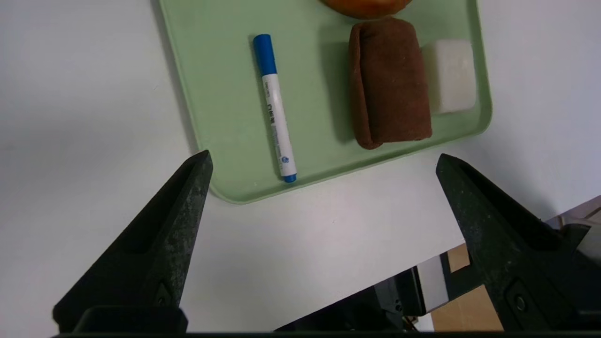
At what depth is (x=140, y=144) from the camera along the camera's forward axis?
10.57 inches

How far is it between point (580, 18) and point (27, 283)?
0.798 m

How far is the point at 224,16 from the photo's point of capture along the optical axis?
288 mm

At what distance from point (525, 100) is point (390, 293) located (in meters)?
0.366

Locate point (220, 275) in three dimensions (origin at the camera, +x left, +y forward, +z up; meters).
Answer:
(0.078, 0.297, -0.103)

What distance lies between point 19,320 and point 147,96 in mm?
209

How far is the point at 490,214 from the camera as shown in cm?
8.7

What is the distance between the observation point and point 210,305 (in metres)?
0.295

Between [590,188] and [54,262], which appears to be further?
[590,188]

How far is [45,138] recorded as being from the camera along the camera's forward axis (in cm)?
24.3

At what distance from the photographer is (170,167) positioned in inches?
10.94

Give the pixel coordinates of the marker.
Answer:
[276,110]

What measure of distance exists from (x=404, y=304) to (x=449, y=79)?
0.380m

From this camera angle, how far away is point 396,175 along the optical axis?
36.8 cm

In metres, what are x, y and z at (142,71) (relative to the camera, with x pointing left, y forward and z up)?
(0.140, 0.267, 0.088)

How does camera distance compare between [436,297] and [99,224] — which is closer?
[99,224]

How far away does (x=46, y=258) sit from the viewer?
0.246m

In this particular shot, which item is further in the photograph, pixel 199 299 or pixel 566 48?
pixel 566 48
